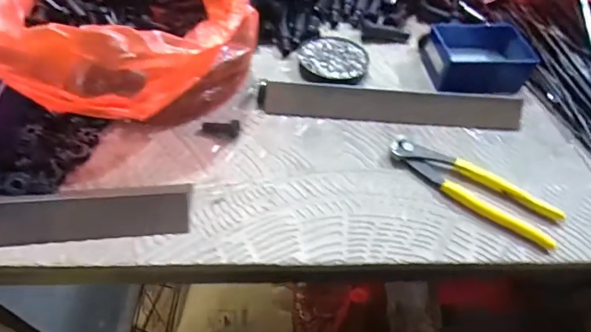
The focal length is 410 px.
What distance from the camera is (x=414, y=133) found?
0.450 metres

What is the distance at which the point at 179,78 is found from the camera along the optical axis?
361mm

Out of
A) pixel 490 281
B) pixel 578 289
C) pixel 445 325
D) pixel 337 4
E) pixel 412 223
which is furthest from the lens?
pixel 445 325

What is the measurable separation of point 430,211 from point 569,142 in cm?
20.6

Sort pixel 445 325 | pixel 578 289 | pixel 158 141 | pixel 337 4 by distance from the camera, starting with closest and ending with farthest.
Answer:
pixel 158 141 → pixel 337 4 → pixel 578 289 → pixel 445 325

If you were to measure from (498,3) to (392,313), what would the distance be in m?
0.778

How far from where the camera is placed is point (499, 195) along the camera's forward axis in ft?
1.270

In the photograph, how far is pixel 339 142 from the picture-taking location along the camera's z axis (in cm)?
43.1

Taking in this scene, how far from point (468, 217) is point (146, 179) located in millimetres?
303

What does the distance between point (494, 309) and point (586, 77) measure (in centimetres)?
69.2

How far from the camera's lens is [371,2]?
23.81 inches

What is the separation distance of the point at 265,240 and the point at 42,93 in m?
0.220

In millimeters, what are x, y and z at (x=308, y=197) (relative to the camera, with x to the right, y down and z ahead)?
(12, 29, 380)

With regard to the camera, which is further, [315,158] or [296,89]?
[296,89]

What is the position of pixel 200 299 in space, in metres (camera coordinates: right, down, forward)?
(-0.235, 0.331, 1.009)

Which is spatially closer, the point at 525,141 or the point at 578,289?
the point at 525,141

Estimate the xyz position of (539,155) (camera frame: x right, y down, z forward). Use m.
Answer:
(0.264, -0.011, 0.439)

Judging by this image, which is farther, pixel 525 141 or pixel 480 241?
pixel 525 141

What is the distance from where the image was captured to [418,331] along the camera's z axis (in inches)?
37.44

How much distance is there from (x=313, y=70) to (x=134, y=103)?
0.732 ft

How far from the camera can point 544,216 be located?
0.380 m

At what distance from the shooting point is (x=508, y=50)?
53.2 cm

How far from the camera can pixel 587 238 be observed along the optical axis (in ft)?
1.227
